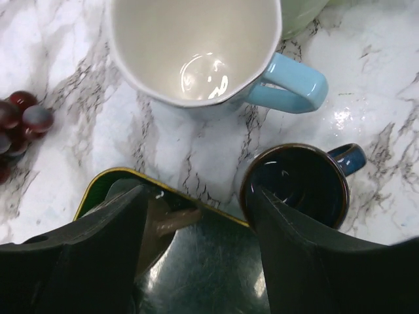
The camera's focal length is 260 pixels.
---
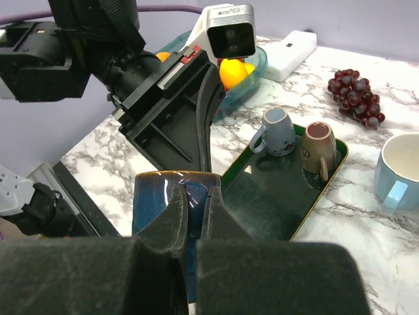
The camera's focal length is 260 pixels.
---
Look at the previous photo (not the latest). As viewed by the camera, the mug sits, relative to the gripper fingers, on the right.
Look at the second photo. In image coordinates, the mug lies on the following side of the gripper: right.
